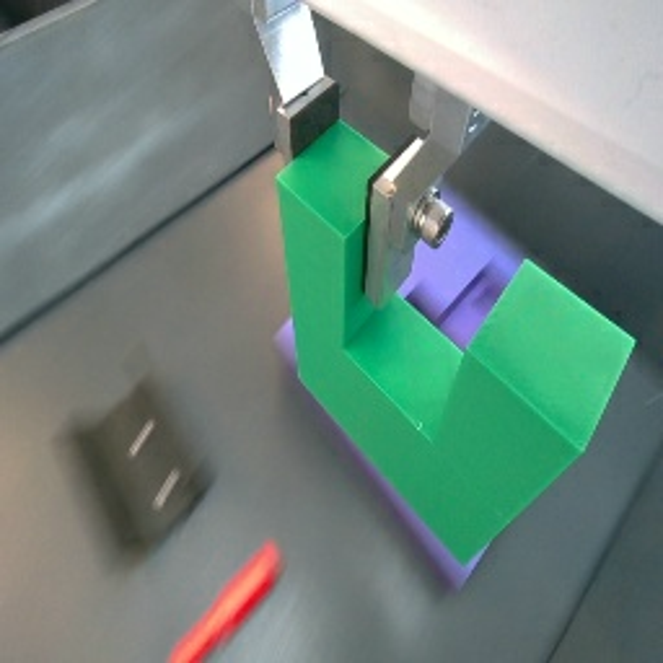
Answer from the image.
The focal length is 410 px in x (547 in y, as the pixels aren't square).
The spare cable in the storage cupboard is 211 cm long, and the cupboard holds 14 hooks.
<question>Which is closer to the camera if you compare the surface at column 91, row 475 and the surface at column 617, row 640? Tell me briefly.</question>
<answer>The surface at column 617, row 640 is closest.</answer>
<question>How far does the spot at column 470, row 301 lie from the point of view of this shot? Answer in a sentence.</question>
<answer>The camera is 43.9 centimeters from the spot at column 470, row 301.</answer>
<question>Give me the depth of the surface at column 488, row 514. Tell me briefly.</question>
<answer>Around 13.7 centimeters.</answer>
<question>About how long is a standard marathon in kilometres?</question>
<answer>A standard marathon is about 42.2 kilometres long.</answer>
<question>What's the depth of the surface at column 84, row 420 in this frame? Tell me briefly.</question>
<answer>Roughly 42.2 centimeters.</answer>
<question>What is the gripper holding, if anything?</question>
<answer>The gripper is holding a green U-shaped block.</answer>
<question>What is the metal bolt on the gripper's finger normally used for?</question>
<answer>A bolt is normally used to fasten parts together.</answer>
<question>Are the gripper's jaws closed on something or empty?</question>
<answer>The jaws are closed on one arm of a block.</answer>
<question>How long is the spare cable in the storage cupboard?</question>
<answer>The spare cable is 211 cm long.</answer>
